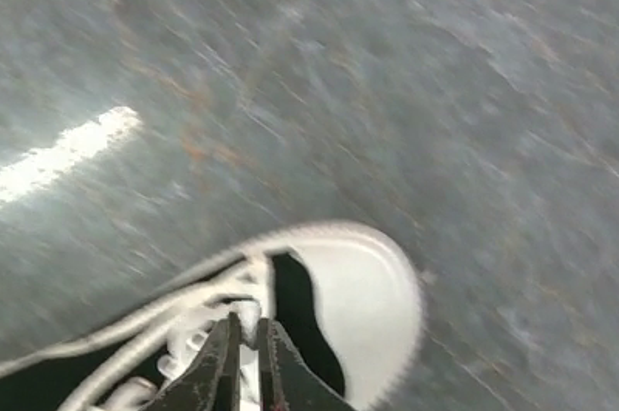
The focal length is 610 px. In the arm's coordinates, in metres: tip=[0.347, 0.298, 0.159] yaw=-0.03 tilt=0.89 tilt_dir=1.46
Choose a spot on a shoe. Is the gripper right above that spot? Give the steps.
Shoe: pixel (341, 286)
Going straight down, the gripper lands at: (229, 309)
Error right in the picture ≈ 0.048 m
Error up in the picture ≈ 0.008 m
Picture right, in the arm's axes = (cos(yaw), sin(yaw)) = (cos(-0.03), sin(-0.03)) = (1.000, -0.030)
Picture up, in the arm's axes = (-sin(yaw), cos(yaw)) = (0.030, 1.000)
Move = error right × picture right + error up × picture up = 0.048 × (1.000, -0.030) + 0.008 × (0.030, 1.000) = (0.048, 0.007) m
Goal = tip + move = (0.347, 0.298) + (0.048, 0.007) = (0.395, 0.305) m
Length of the move = √(0.048² + 0.007²) = 0.049 m
Lined up (within 0.02 m)? 0.049 ≥ 0.02, so no
